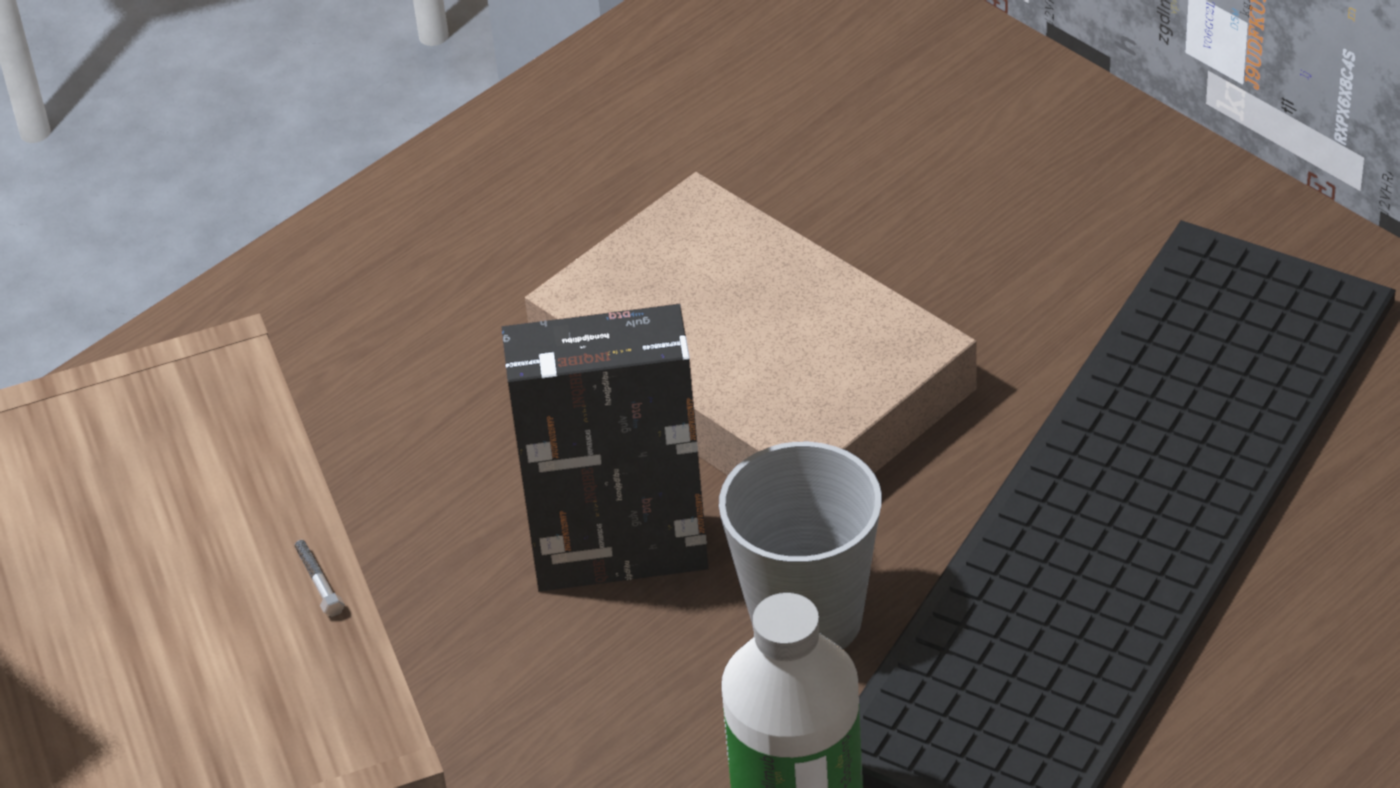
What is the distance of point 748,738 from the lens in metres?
1.539

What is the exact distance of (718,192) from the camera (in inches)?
74.53

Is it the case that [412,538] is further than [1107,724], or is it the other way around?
[412,538]

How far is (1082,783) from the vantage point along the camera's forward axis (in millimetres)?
1614

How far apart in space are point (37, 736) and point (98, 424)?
0.546 ft

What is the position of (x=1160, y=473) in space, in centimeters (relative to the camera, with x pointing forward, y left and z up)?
(175.0, -24.3, -4.2)

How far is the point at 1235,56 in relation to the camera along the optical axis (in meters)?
1.909

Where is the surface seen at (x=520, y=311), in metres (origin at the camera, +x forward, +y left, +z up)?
(1.890, 0.102, 0.047)

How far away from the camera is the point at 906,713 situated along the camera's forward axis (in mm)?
1651

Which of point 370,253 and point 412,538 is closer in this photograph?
point 412,538

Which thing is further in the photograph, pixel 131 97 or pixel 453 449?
pixel 131 97

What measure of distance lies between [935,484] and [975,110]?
12.07 inches

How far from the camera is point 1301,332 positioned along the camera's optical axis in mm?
1816

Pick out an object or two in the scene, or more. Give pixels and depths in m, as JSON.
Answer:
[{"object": "box", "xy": [772, 329], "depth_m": 1.812}]

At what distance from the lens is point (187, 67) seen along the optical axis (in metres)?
3.107

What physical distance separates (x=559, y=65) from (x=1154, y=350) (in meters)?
0.443

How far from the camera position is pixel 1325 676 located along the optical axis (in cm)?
166.9

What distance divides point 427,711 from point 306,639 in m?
0.395
